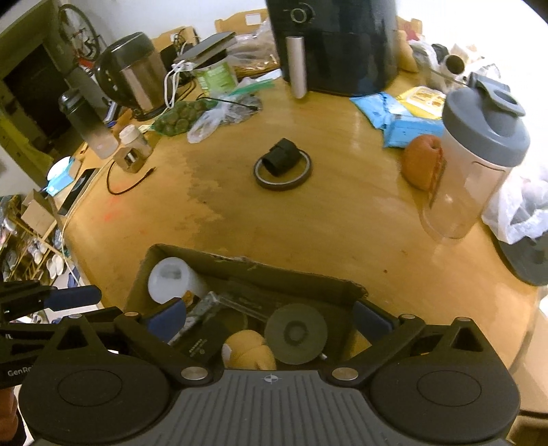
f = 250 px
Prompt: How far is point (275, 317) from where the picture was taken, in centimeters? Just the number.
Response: 23.3

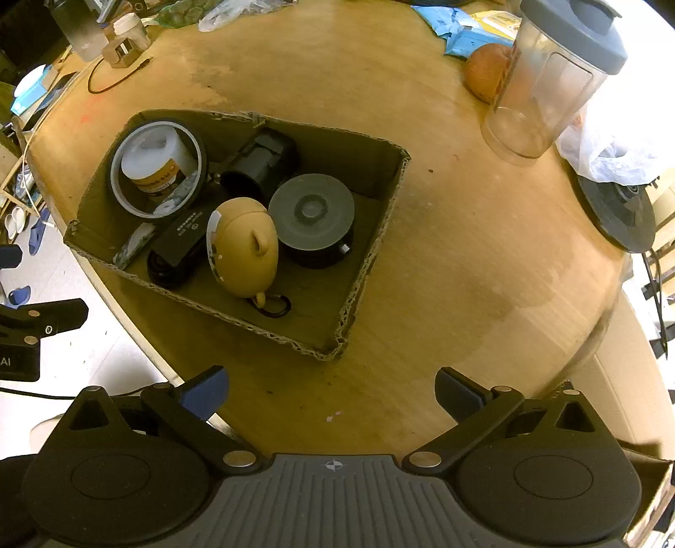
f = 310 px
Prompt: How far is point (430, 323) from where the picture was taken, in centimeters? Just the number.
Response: 22.9

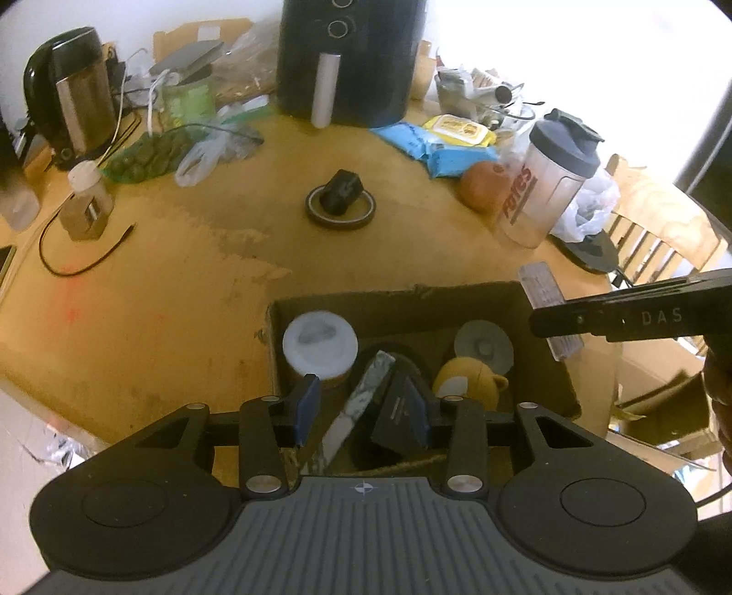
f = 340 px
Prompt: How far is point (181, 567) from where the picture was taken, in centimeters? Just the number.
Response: 3.6

